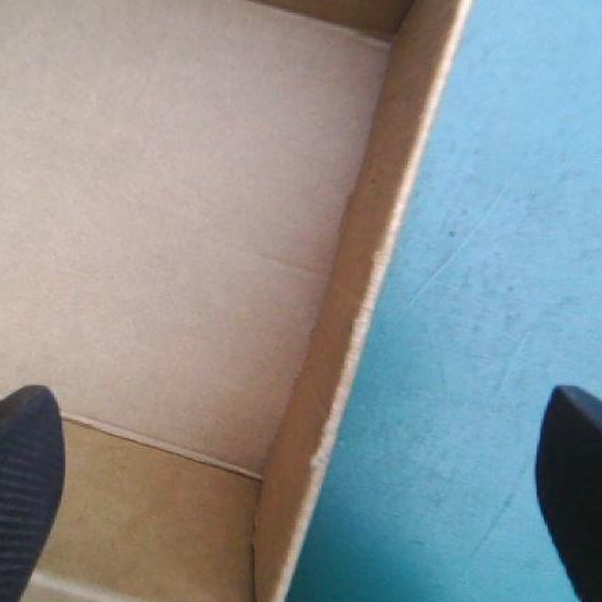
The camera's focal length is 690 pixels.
- gripper to the box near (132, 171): go left or go right?
- Left for the box.
- The box — depth?
- I'd say 27.3 centimeters.
